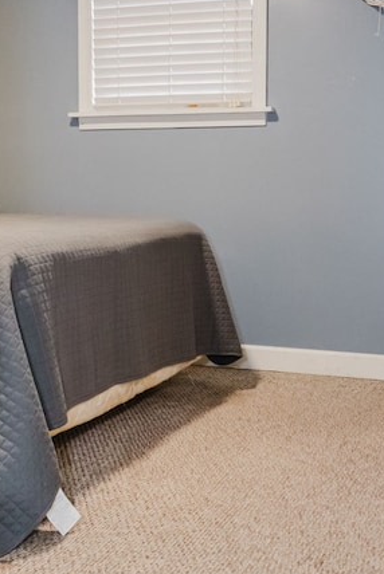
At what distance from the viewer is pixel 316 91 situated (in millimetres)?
3144

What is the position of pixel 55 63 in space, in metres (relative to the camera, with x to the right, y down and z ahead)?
(-0.62, -1.01, 3.55)

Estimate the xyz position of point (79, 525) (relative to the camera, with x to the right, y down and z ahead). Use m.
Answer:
(-0.24, 0.51, 1.75)

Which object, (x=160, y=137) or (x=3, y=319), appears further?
(x=160, y=137)

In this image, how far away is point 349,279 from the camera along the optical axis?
3173 millimetres

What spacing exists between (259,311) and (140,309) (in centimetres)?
97

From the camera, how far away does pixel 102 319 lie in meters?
2.20

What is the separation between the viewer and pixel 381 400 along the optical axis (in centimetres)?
281

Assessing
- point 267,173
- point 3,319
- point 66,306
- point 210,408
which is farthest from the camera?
point 267,173

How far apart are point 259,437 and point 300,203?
118cm

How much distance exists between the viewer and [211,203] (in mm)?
3353

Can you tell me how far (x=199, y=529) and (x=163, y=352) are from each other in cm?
97

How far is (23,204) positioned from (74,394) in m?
1.84

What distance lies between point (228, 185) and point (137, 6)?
2.94 ft

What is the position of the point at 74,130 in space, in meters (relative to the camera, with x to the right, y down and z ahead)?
(-0.53, -0.71, 3.56)

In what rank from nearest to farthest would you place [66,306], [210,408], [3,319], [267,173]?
[3,319] < [66,306] < [210,408] < [267,173]

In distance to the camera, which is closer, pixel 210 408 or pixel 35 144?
pixel 210 408

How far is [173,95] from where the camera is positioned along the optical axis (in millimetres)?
3390

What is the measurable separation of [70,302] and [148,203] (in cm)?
151

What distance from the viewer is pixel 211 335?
10.1 feet

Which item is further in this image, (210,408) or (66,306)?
(210,408)

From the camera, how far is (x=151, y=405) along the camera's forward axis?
9.15 feet

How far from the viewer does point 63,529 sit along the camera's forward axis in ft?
5.49
